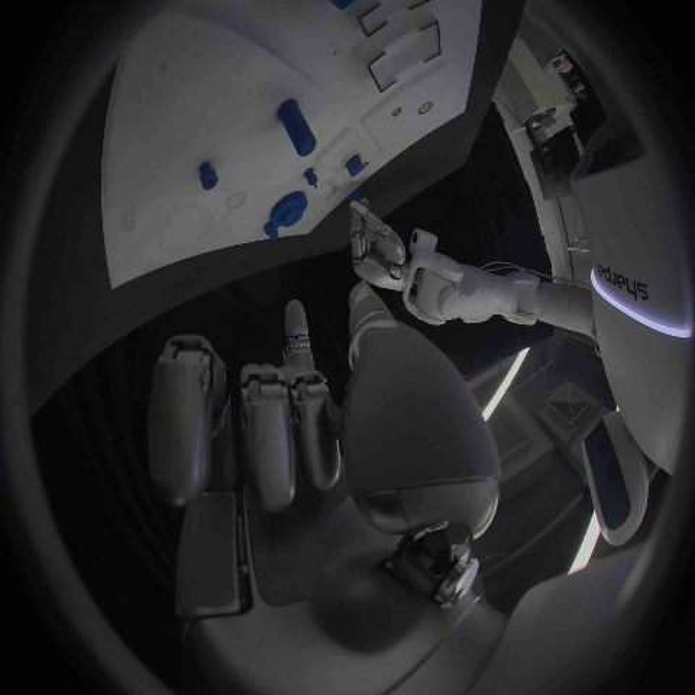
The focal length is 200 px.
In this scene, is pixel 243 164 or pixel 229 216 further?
pixel 229 216

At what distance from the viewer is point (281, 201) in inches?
9.31

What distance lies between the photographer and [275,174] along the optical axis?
0.182 metres

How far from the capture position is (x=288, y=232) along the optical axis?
1.167ft

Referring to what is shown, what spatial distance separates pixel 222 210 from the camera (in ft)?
0.576

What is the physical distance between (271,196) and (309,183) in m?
0.051

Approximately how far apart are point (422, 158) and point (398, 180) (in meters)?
0.083

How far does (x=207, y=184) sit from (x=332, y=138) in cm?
15.1

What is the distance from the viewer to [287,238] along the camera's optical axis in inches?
15.24

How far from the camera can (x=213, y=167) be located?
10.7cm

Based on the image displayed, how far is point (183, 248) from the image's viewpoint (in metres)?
0.175

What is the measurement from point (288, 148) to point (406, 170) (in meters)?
0.350

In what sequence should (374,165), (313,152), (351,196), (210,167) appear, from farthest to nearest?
1. (351,196)
2. (374,165)
3. (313,152)
4. (210,167)

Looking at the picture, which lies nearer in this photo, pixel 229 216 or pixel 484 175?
pixel 229 216

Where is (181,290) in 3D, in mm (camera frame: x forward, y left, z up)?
(255, 274, 77)

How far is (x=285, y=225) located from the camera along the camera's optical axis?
273 millimetres

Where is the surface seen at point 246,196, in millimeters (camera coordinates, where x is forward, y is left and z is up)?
(184, 113, 141)

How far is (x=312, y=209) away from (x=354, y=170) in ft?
0.399

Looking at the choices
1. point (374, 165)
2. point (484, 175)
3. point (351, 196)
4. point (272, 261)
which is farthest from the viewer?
point (484, 175)

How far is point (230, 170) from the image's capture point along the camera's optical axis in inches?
4.92

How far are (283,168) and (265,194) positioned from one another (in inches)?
1.54

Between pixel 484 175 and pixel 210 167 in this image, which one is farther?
pixel 484 175

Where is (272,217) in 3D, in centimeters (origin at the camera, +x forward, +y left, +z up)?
(24.9, 10.3, 15.1)
